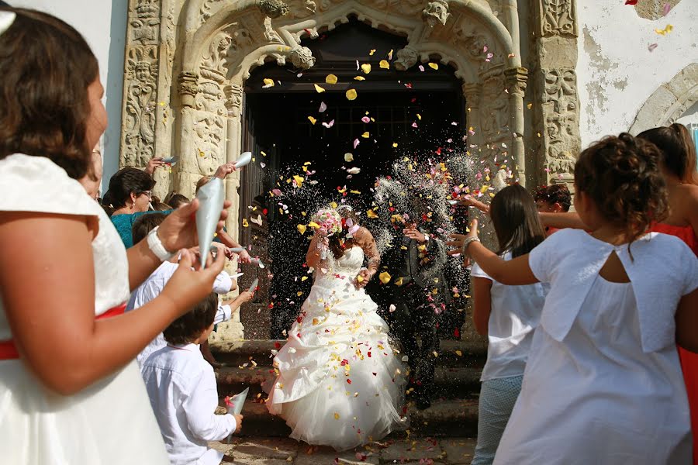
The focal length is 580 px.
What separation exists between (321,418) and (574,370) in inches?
118

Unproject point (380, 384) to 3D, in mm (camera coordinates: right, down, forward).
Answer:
(263, 1269, 4840)

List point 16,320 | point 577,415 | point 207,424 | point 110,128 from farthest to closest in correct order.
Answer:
point 110,128 > point 207,424 > point 577,415 > point 16,320

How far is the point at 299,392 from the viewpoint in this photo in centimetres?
473

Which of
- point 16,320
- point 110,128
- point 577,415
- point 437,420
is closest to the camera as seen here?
point 16,320

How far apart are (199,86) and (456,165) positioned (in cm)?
330

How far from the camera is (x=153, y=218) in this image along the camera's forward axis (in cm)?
343

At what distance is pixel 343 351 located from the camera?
4.93 meters

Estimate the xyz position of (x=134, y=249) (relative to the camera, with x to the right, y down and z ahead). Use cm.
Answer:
(-57, 5, 153)

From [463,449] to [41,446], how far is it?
4227 millimetres

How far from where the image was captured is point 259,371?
18.9 ft

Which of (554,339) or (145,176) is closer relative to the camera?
(554,339)

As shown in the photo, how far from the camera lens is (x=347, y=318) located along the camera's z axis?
5.20 meters

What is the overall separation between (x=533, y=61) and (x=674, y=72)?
1.62 m

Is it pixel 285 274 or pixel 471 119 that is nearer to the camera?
pixel 471 119

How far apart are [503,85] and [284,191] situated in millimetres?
3904

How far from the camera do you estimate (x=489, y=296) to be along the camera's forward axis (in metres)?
3.04

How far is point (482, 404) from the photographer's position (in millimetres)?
3025

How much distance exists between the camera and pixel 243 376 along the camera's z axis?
563 centimetres

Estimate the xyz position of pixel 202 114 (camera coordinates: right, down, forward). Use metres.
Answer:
(-1.73, -1.40, 6.82)

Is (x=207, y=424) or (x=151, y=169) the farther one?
(x=151, y=169)

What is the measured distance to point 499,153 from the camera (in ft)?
22.1

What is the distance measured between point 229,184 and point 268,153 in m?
1.69
